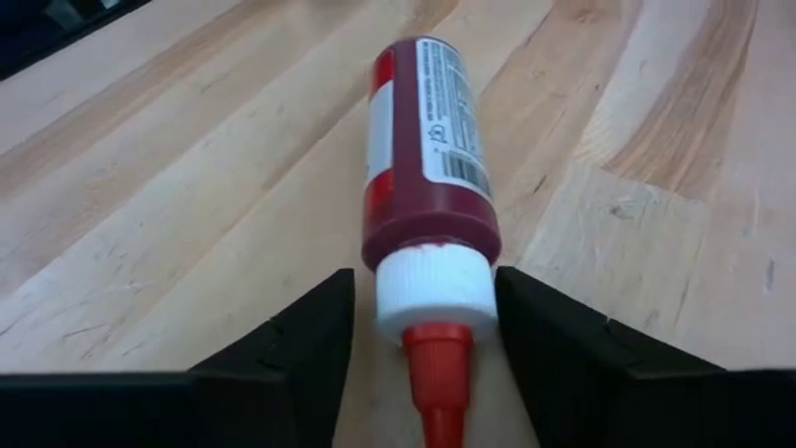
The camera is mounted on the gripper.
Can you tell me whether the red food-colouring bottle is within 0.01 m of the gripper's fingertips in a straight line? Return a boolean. False
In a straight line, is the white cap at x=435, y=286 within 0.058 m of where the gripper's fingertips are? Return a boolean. True
